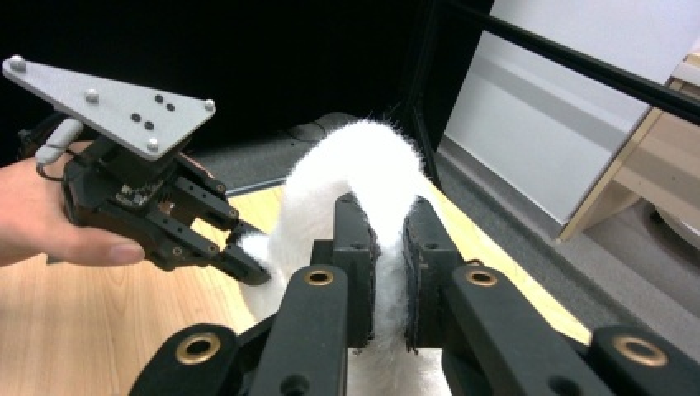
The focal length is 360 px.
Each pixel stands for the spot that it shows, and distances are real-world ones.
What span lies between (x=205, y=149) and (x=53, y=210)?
137.8 centimetres

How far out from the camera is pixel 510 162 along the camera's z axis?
60.36 inches

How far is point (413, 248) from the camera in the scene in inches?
3.28

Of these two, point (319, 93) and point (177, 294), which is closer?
point (177, 294)

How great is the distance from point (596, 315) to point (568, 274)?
0.550ft

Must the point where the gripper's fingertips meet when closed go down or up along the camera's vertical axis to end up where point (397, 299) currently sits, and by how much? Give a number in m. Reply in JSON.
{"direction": "down", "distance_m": 0.019}

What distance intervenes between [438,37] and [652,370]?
147.8 centimetres

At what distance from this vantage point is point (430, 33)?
1.327m

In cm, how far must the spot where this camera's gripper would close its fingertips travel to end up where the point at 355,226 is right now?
2.3

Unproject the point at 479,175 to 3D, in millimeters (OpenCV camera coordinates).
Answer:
(612, -103, 1686)

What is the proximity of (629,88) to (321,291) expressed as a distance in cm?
106.7

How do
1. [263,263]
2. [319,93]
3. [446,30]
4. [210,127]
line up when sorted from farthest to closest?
[319,93] > [210,127] > [446,30] > [263,263]

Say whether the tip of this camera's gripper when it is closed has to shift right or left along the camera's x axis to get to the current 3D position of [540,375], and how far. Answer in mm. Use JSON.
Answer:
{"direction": "right", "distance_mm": 17}

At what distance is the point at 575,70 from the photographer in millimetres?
943

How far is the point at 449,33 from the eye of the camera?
4.289 feet

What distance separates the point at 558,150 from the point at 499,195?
0.340 meters

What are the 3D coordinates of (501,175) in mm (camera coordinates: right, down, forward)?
(676, -98, 1596)

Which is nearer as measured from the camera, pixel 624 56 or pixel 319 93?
pixel 624 56

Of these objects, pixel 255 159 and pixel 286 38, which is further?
pixel 255 159

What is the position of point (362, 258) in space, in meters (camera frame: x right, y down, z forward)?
(0.003, 0.013, 0.080)

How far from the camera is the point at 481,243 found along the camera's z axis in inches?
20.51

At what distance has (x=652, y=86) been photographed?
0.811m

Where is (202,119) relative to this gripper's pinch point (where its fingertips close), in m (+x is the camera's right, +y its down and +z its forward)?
(-0.094, -0.052, 0.094)

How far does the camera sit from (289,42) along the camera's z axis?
4.443 ft

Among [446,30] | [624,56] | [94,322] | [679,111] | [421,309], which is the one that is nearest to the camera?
[421,309]

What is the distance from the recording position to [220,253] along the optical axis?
0.237 m

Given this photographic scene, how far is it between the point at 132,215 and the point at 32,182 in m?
0.072
